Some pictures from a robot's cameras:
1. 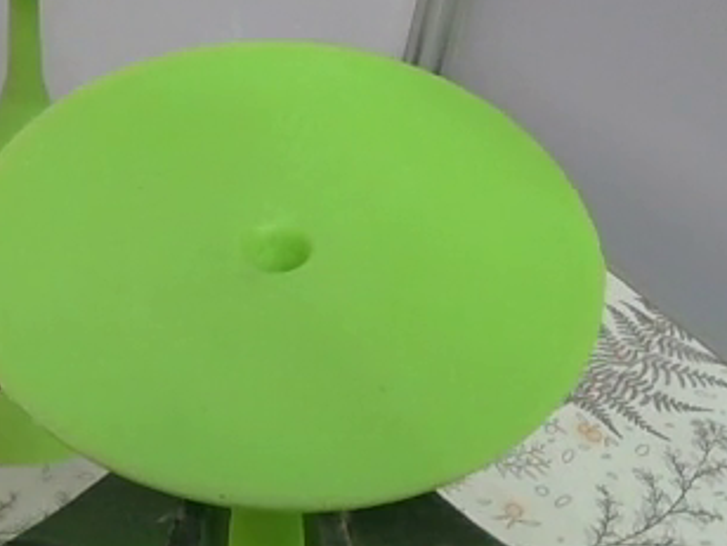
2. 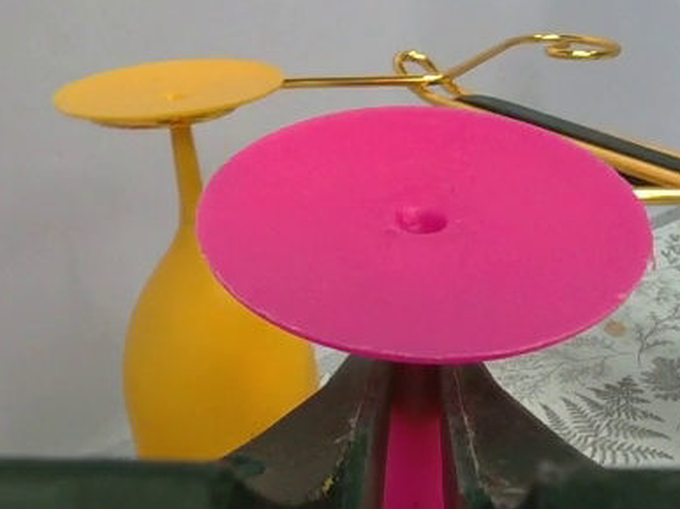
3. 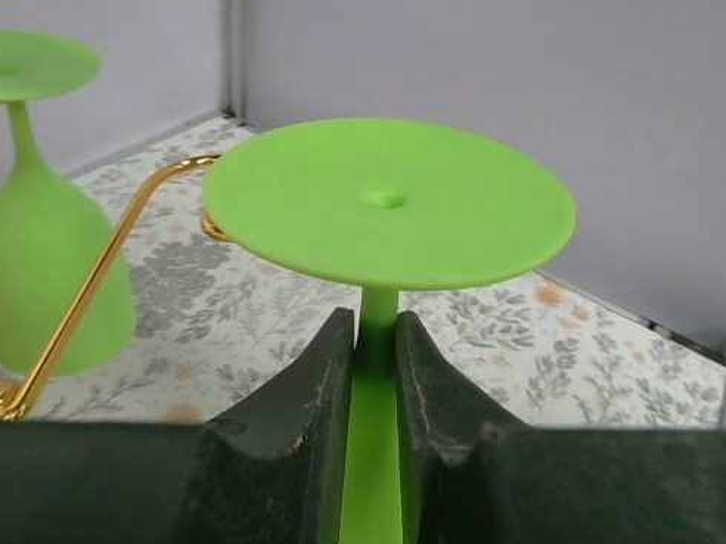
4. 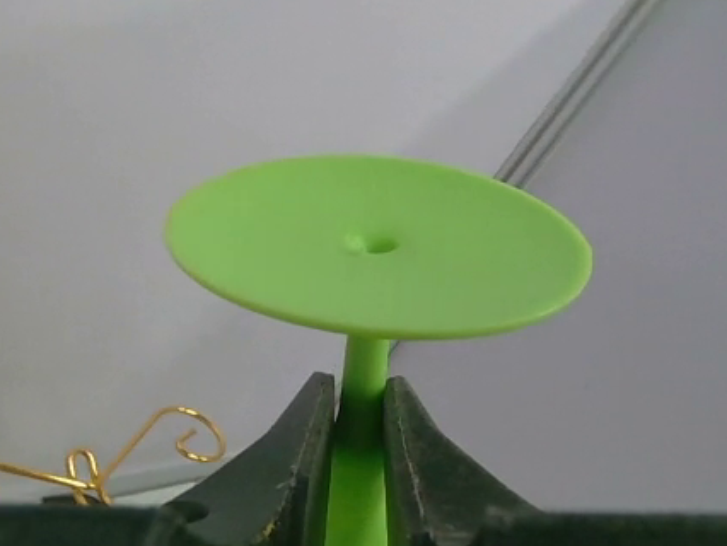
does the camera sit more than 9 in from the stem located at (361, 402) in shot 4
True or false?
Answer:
false
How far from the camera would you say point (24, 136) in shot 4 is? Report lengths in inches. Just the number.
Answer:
17.5
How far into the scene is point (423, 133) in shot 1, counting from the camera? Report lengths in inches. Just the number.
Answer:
5.0
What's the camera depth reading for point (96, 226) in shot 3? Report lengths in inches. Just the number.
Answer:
12.5
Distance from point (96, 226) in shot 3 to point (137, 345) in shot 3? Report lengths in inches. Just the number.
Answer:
8.3
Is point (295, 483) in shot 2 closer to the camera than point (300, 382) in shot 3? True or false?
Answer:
true
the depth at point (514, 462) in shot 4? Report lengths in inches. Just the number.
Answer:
33.9
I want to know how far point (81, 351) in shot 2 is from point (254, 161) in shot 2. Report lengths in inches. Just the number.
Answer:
15.4
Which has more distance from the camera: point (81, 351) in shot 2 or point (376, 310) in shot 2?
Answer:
point (81, 351) in shot 2
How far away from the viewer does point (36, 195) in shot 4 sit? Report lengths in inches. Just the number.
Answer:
18.9
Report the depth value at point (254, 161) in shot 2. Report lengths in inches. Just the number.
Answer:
5.0
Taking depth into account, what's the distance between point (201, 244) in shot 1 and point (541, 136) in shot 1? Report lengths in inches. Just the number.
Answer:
26.5
